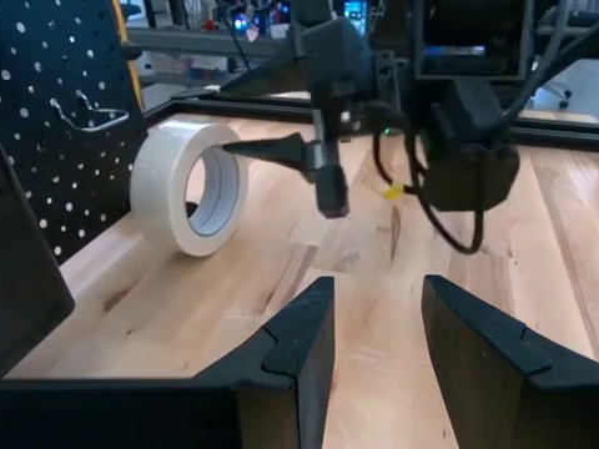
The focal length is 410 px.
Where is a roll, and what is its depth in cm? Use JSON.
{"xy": [184, 144], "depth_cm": 31.0}
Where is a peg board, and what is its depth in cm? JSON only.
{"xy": [39, 44], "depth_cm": 26.5}
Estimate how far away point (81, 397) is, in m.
0.034
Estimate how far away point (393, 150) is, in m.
0.575
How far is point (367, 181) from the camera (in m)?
0.495
